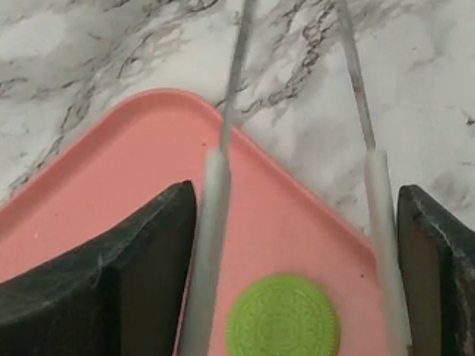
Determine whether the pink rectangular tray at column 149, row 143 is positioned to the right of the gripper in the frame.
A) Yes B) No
B
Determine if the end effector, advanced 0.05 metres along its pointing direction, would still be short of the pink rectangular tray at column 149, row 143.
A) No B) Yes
B
